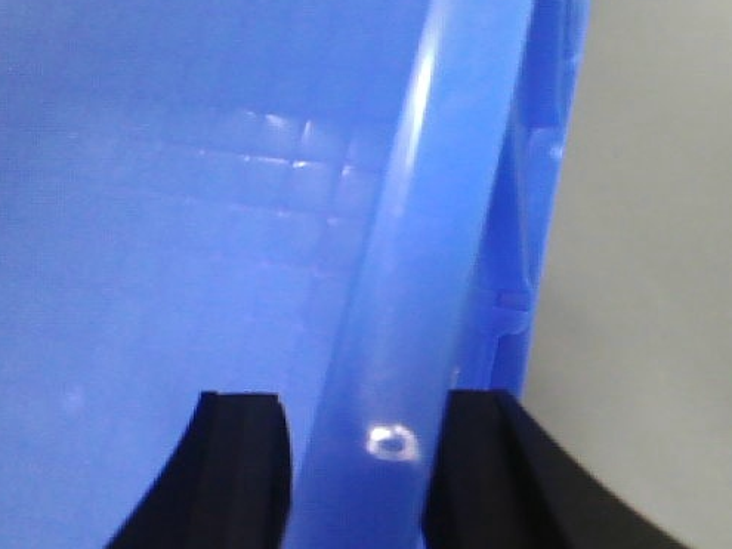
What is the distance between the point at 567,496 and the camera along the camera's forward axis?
84mm

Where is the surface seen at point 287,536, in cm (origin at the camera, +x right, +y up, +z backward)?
(-1.1, -3.6, -10.4)

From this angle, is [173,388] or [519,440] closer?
[519,440]

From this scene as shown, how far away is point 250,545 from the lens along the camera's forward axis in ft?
0.259

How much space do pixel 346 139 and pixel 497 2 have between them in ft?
0.592

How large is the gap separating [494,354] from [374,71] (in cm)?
12.4

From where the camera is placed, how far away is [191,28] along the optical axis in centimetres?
31.8

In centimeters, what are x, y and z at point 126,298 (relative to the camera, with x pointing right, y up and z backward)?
(-9.3, -0.9, -28.1)

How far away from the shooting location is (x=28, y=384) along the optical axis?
0.933 ft

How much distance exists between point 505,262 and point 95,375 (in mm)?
165

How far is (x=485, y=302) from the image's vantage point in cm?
22.7

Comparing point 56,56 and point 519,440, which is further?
point 56,56

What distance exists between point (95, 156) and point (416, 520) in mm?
256

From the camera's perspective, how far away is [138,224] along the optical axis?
29.2 cm

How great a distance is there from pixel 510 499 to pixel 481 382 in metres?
0.156

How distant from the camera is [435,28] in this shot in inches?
4.56

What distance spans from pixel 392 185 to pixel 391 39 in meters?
0.198

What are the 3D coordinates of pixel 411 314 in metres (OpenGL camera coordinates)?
(0.007, -0.006, -0.110)

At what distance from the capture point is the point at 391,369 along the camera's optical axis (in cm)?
10.5

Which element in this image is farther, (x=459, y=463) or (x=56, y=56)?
(x=56, y=56)

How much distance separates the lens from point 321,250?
282mm
